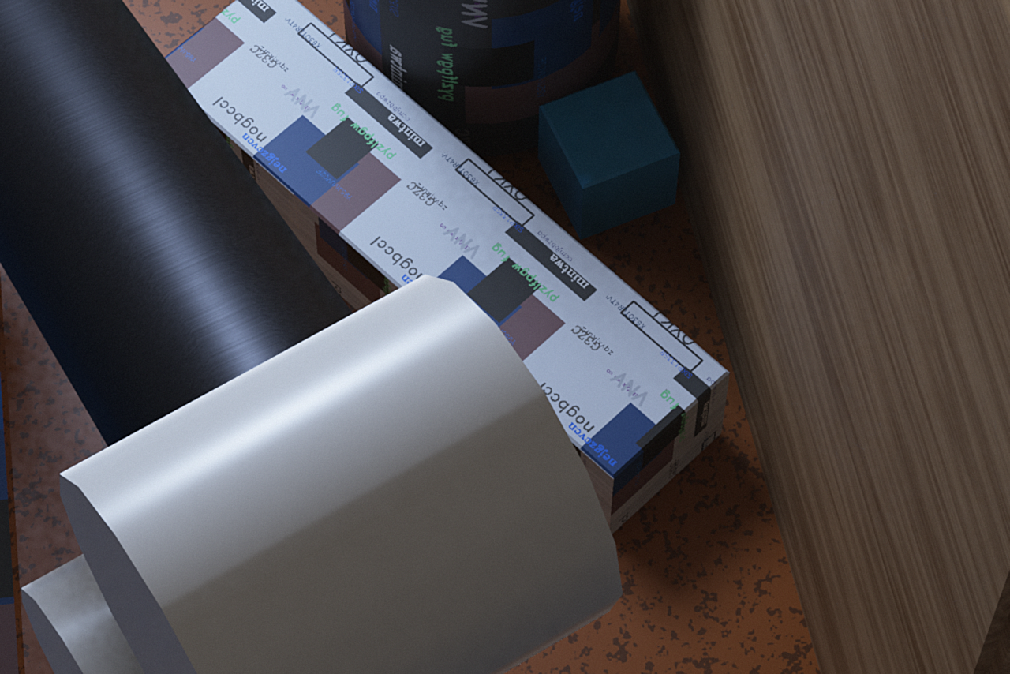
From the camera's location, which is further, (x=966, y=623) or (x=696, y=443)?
(x=696, y=443)

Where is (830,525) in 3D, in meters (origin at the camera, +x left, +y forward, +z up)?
(-0.084, 0.821, -0.048)

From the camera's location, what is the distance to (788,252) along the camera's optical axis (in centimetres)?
80.6

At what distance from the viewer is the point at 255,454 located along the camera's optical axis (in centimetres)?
51.3

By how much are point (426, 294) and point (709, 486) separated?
37.5cm

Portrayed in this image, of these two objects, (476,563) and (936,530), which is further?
(936,530)

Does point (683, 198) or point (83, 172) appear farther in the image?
point (683, 198)

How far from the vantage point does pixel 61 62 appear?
62.9 cm

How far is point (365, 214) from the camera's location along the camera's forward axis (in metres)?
0.897

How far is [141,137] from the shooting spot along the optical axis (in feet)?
1.979

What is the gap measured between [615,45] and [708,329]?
0.092 m

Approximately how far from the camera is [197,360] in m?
0.549

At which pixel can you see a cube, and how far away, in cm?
[607,154], 91.6 cm

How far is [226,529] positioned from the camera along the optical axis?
0.507 metres

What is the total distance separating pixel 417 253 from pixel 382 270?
0.011 metres

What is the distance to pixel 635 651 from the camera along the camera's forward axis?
876mm

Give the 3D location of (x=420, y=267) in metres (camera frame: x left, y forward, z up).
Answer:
(0.023, 0.889, 0.019)

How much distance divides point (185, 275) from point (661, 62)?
0.391 meters
